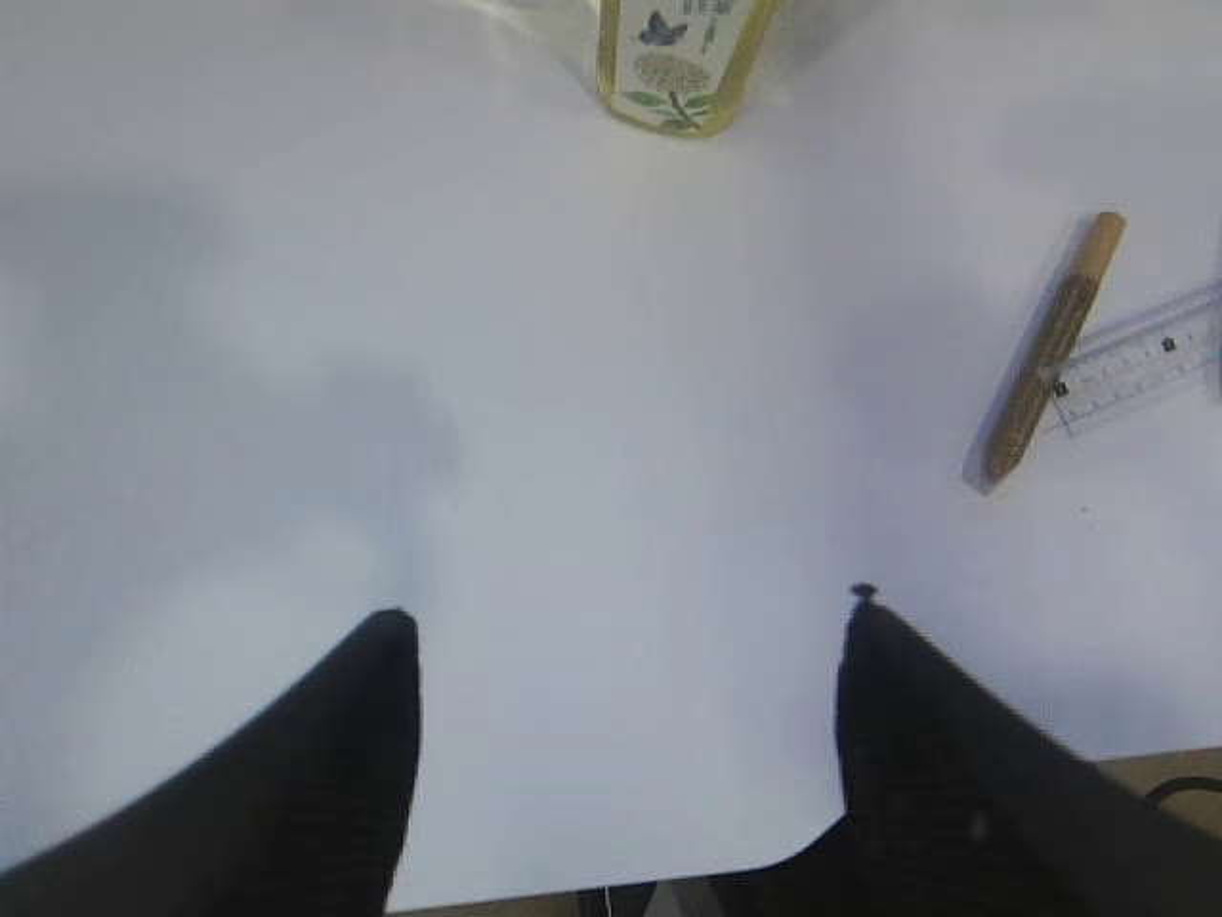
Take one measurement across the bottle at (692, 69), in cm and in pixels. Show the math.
Physical span: about 6.0 cm
Endpoints: (596, 69), (753, 69)
Apparent span = 753 - 596 = 157 px
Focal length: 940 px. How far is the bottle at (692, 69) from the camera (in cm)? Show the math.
Distance = focal length * physical span / apparent span = 940 * 6.0 / 157 = 35.9 cm
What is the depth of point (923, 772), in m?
0.09
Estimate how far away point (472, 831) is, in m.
0.35
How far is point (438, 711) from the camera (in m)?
0.35
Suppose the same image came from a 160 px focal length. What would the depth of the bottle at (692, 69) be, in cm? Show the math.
Distance = focal length * physical span / apparent span = 160 * 6.0 / 157 = 6.1 cm
